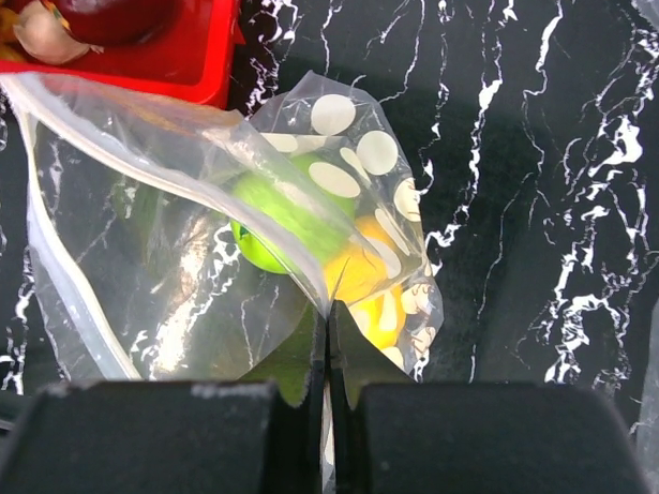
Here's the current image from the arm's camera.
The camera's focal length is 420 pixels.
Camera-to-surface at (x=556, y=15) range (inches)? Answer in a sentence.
The surface at (x=556, y=15) sits about 13.9 inches away.
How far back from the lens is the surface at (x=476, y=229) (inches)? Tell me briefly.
14.0 inches.
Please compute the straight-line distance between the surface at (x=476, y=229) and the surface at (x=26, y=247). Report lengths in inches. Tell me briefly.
15.3 inches or so.
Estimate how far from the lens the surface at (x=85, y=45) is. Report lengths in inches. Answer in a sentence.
The depth is 13.2 inches.
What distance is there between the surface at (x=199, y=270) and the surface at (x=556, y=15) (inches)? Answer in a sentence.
They're about 14.6 inches apart.
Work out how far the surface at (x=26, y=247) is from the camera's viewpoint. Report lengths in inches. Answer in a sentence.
The surface at (x=26, y=247) sits about 14.2 inches away.
